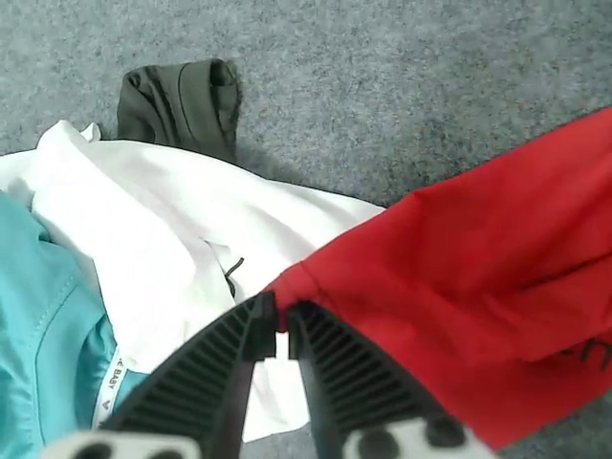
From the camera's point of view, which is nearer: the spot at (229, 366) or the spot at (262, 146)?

the spot at (229, 366)

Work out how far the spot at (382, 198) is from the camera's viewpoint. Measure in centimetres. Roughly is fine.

25 cm

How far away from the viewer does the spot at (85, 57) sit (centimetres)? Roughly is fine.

32 cm

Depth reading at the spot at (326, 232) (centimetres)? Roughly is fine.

23 cm

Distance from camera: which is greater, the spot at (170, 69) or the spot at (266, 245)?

the spot at (170, 69)

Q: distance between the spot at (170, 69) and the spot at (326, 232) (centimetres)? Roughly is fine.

14 cm

